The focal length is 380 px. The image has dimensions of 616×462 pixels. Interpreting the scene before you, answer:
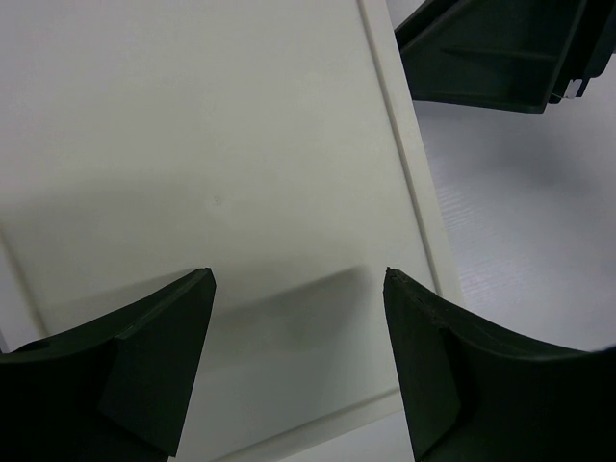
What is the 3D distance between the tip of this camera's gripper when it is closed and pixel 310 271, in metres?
0.009

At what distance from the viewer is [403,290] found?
0.389 feet

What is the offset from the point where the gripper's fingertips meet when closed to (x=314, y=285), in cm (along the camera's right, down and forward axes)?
(0.8, 0.4, 0.8)

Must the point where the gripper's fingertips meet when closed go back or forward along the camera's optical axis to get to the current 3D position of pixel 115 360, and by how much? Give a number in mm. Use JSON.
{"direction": "back", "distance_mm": 70}

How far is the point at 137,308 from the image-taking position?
0.101 meters

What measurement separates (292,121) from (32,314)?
0.121m

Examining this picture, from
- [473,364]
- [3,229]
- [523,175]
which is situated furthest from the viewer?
[523,175]

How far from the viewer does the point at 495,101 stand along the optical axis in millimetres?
178

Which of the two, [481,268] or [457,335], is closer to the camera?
[457,335]

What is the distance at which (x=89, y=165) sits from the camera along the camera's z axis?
0.136m

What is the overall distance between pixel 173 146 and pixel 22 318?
8.4 cm

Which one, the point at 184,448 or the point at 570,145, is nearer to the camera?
the point at 184,448

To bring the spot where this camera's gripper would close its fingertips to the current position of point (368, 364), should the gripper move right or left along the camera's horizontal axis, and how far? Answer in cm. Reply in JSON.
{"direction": "right", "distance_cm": 3.1}

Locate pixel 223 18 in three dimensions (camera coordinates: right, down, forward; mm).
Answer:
(-33, -79, 139)

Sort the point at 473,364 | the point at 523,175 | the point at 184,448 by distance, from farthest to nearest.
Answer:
the point at 523,175
the point at 184,448
the point at 473,364

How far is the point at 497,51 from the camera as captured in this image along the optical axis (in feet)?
0.553

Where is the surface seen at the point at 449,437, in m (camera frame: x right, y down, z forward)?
(0.030, 0.045, 0.081)

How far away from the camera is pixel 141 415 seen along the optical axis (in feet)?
0.298

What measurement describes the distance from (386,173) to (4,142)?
141 mm

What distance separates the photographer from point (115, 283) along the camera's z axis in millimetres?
143

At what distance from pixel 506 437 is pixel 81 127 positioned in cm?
15.4

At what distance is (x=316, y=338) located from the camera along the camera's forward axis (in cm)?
15.9

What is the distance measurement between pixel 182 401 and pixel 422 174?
0.404 feet

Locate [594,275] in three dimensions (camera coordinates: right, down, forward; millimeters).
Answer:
(277, 44, 365)

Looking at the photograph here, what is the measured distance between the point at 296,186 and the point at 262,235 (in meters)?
0.024

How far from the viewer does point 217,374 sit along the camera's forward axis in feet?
0.504

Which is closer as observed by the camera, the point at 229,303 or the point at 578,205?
the point at 229,303
